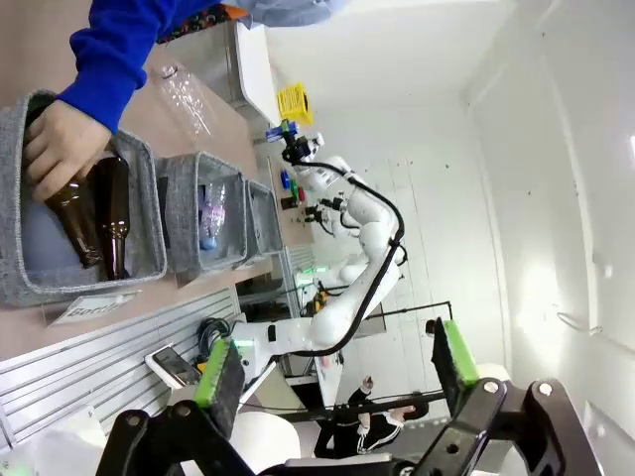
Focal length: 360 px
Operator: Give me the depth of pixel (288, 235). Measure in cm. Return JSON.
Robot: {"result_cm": 224}
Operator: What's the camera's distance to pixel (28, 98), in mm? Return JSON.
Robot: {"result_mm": 262}
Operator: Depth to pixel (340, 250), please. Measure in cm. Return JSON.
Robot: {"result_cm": 376}
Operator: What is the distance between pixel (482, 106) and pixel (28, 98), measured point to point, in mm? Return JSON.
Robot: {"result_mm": 3498}
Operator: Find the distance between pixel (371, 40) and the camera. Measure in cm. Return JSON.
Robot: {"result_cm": 230}
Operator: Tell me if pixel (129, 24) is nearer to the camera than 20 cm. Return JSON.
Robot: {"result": false}
